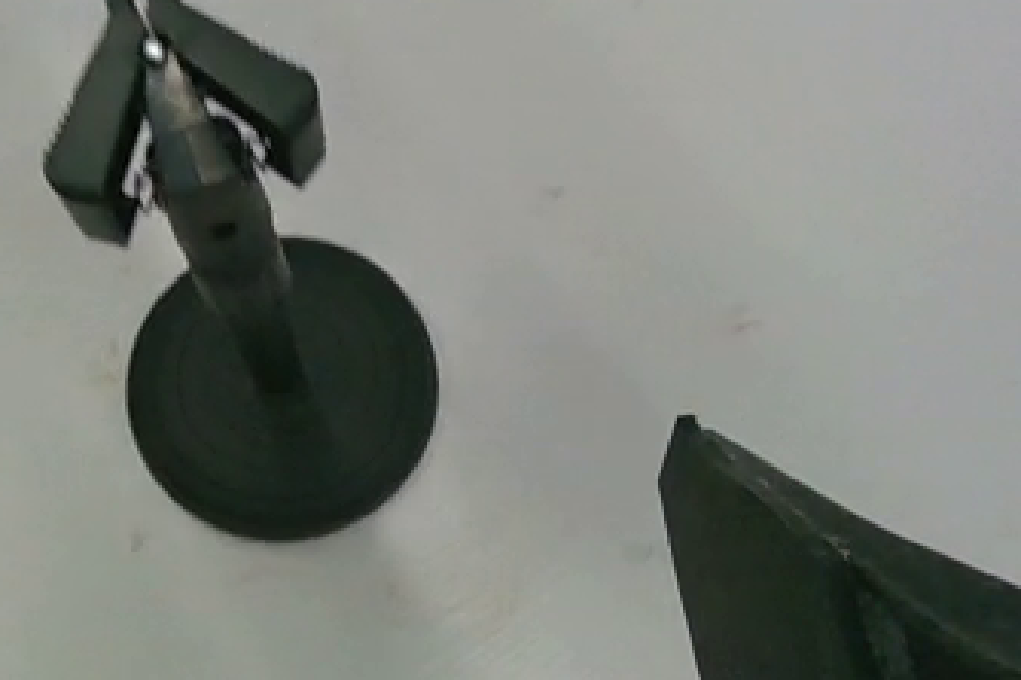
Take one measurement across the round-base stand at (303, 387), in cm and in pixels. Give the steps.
Physical size ≈ 10.8 cm
Endpoints: (138, 449), (427, 342)
Size in the image = sqrt((427 - 138)^2 + (449 - 342)^2) = 308 px
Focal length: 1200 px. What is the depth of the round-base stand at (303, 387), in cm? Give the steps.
Distance from the camera = focal length * physical size / size in the image = 1200 * 10.8 / 308 = 42.1 cm
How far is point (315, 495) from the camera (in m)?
0.41
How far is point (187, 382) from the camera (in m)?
0.43
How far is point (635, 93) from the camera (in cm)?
46.7
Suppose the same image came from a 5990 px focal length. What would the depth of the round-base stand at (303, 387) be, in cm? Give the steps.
Distance from the camera = focal length * physical size / size in the image = 5990 * 10.8 / 308 = 210.0 cm
